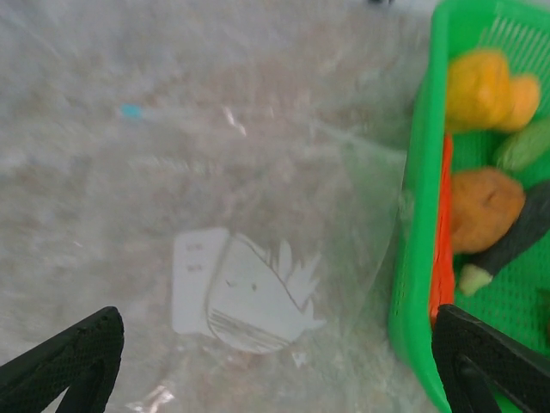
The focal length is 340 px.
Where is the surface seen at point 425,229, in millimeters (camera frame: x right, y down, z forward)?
(92, 13, 203)

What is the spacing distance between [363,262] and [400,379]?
0.094 meters

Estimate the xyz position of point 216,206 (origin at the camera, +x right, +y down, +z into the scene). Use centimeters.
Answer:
(-5.0, -0.2, 28.9)

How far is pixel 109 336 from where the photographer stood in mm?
89

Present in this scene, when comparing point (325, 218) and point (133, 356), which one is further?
point (325, 218)

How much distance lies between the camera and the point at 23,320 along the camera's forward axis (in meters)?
0.232

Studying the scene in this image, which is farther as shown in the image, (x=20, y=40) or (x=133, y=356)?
(x=20, y=40)

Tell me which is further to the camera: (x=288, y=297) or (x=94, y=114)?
(x=94, y=114)

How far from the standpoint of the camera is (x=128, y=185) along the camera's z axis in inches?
11.13

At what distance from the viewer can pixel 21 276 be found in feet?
0.794

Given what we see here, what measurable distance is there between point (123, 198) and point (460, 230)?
270 mm

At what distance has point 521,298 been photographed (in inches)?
11.77

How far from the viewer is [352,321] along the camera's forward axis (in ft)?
0.888

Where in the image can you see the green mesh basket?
(412, 258)

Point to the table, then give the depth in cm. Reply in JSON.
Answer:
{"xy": [103, 172], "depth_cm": 28.3}

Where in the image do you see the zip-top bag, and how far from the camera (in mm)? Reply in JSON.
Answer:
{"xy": [258, 292], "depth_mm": 267}

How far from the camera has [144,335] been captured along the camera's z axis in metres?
0.241

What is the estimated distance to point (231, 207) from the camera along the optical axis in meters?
0.291

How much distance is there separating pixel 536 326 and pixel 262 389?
245 millimetres

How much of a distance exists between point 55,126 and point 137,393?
23.1 centimetres
